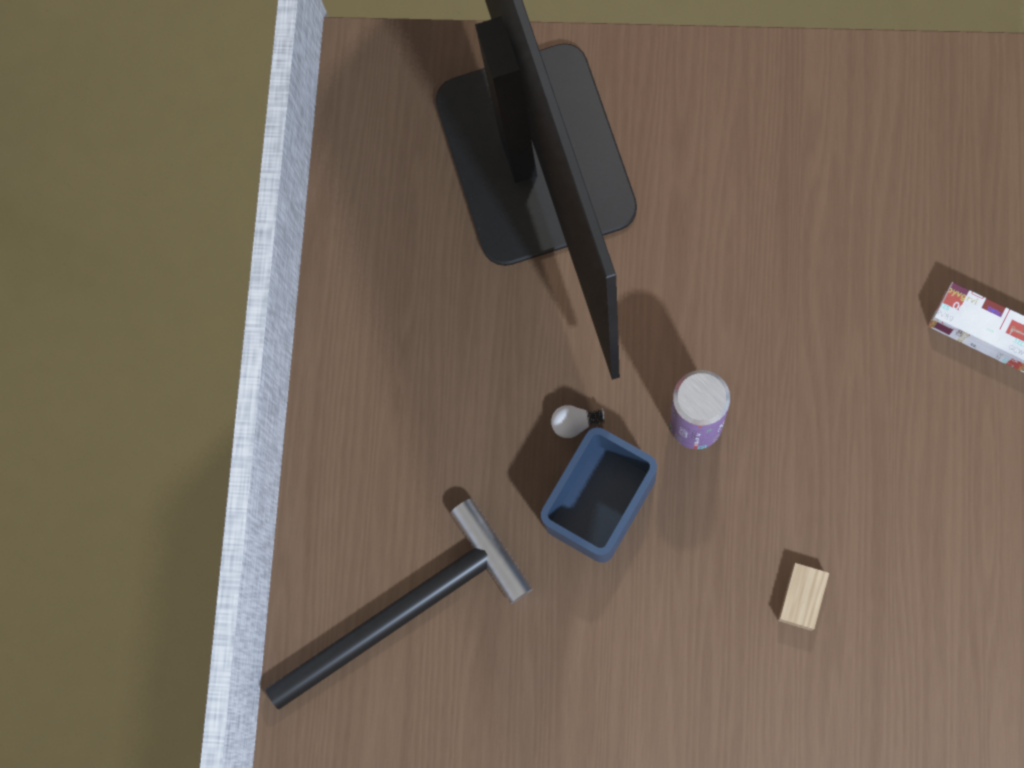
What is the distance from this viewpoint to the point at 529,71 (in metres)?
1.273

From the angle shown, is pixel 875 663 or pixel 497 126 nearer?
pixel 875 663

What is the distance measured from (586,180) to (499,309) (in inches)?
6.51

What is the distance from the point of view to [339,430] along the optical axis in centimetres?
159.8

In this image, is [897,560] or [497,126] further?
[497,126]

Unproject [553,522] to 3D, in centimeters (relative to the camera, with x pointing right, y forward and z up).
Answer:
(4.0, 148.9, -13.4)

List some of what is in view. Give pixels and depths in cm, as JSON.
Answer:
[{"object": "monitor", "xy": [515, 171], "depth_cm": 160.0}, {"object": "bulb", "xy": [574, 420], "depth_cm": 155.0}]

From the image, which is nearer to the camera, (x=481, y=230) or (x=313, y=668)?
(x=313, y=668)

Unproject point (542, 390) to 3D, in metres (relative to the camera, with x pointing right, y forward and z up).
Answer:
(0.031, 1.591, -0.007)

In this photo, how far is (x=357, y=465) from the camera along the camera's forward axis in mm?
1589

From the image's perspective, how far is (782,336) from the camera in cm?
158.5

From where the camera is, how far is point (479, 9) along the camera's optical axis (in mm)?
2667

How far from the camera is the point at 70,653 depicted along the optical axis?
2474 mm

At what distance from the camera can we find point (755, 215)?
5.299 ft

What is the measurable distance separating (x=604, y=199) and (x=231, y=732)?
65.7 centimetres

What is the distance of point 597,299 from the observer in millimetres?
1333

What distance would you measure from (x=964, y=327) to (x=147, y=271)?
4.986ft

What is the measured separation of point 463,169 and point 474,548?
1.330 feet
